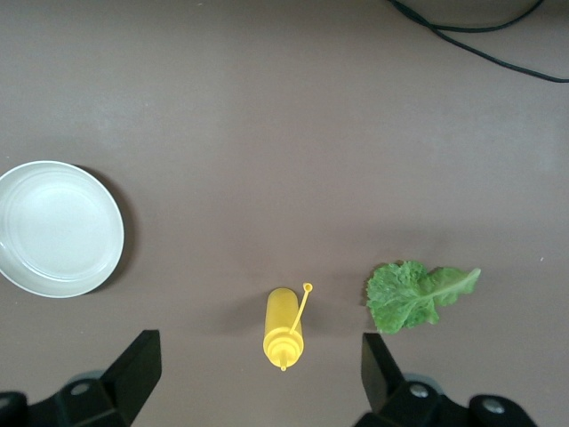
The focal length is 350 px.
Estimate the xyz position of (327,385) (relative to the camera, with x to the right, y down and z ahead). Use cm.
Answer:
(6.7, 28.2, 56.6)

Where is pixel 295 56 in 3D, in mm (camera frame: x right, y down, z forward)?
(12, -227, 491)

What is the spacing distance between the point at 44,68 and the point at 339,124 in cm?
42.6

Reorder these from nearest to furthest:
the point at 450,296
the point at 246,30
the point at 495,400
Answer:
1. the point at 495,400
2. the point at 246,30
3. the point at 450,296

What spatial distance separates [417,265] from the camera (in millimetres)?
537

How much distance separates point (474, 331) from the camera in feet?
1.845

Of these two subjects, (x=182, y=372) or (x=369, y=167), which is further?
(x=182, y=372)

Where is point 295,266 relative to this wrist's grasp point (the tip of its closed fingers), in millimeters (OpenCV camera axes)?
(24, 20, 371)

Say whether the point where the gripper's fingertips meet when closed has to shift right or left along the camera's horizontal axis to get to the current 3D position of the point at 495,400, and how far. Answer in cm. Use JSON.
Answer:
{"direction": "right", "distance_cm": 7.0}

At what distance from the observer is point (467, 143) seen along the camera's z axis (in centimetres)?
51.8

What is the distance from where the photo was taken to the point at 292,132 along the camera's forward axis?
50.5 cm

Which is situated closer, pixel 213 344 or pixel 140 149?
pixel 140 149

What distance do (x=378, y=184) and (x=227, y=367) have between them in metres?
0.378

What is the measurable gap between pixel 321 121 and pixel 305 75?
0.069 metres

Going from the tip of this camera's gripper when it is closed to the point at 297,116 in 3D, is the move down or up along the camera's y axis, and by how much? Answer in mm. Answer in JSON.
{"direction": "up", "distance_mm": 203}

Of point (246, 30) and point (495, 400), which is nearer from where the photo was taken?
point (495, 400)

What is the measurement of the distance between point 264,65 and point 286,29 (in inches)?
2.30

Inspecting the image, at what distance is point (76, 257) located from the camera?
0.513m

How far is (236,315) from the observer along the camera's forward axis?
54.3 cm

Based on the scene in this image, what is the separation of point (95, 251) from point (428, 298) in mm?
510

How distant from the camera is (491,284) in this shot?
1.811ft

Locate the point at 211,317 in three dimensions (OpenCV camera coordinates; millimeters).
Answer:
(-120, 161, 542)

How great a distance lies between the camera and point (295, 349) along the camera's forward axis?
1.296 feet

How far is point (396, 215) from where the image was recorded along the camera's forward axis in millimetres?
530

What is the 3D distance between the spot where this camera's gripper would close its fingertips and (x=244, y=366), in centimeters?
43.8

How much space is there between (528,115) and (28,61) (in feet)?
2.403

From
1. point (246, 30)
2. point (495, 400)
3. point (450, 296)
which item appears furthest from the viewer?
point (450, 296)
